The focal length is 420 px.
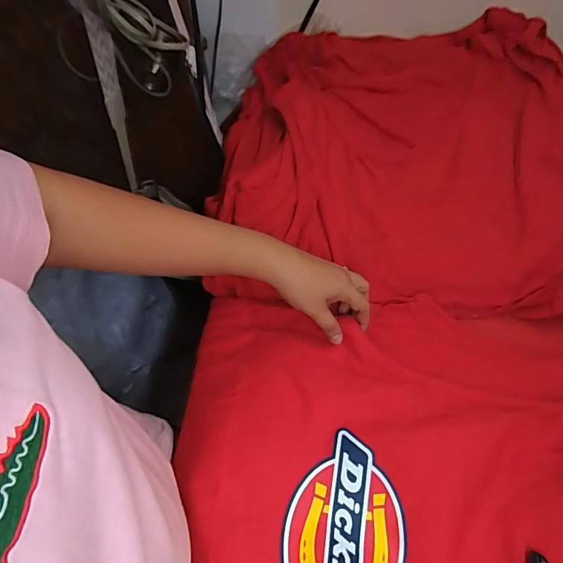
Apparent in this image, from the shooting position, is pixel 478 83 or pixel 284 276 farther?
pixel 478 83

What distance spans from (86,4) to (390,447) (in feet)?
2.138

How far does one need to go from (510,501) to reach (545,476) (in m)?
0.052

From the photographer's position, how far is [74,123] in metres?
0.759

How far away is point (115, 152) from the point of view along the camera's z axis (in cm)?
78.6

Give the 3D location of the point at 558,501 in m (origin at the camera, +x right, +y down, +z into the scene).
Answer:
(0.308, 0.244, 0.419)

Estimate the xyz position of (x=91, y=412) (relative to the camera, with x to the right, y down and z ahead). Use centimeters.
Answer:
(-11.2, 7.9, 24.7)

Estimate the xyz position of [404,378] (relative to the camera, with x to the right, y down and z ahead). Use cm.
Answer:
(15.6, 12.4, 50.5)

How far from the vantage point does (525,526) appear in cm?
40.8

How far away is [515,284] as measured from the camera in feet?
1.767

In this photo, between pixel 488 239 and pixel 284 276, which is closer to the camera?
pixel 284 276

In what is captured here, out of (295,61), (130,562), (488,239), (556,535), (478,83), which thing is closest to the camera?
(130,562)

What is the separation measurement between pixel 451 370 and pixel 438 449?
0.340ft

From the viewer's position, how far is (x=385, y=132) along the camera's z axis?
25.51 inches

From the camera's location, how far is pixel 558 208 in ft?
1.764

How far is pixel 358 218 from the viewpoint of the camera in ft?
1.938

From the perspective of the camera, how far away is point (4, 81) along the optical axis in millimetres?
720

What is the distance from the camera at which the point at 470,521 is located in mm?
415

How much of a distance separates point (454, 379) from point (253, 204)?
352 millimetres

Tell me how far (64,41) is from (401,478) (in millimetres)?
750

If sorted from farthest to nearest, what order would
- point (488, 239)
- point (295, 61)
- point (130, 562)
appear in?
point (295, 61), point (488, 239), point (130, 562)

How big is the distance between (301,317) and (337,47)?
441 millimetres

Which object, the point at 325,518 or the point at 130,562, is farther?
the point at 325,518
